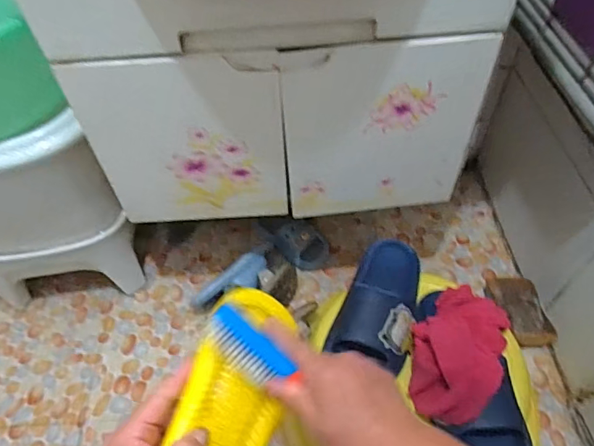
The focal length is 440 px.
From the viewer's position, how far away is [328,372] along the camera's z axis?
0.354 metres

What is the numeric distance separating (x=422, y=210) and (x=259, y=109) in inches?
23.31

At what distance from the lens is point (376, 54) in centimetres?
53.2

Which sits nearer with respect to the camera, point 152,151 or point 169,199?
point 152,151

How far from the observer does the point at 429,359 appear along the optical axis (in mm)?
621

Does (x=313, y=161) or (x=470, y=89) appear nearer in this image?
(x=470, y=89)

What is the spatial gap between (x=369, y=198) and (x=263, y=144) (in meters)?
0.206

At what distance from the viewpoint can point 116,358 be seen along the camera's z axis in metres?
0.878

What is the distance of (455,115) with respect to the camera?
23.98 inches

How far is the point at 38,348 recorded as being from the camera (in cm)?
90.3

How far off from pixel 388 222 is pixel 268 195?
43.1 centimetres

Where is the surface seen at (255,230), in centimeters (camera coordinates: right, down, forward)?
(-9.7, 1.8, 104.5)

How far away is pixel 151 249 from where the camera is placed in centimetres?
103.3

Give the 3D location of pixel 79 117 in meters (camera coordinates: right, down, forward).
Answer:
(-0.285, -0.139, 0.583)

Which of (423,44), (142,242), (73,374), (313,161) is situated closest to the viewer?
(423,44)

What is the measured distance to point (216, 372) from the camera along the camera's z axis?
380 mm

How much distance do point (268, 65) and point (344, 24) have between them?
103 millimetres

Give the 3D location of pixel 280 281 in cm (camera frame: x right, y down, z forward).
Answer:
(-3.4, 11.7, 88.8)

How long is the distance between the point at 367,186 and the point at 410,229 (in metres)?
0.370

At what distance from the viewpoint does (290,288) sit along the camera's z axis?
90.6 cm

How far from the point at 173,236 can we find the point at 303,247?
12.45 inches

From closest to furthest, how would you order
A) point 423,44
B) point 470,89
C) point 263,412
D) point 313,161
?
1. point 263,412
2. point 423,44
3. point 470,89
4. point 313,161

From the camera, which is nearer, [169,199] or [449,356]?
[449,356]
